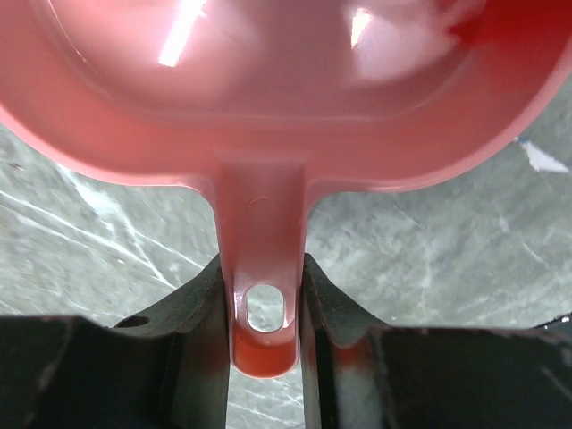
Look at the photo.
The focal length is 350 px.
Operator: Taking the top-left corner as the origin, which would have the minimum y pixel coordinate, the pink dustpan or the handle?
A) the handle
B) the pink dustpan
Robot: B
Operator: If this photo were flipped upside down, would the handle appear below the pink dustpan?
A) yes
B) no
Robot: B
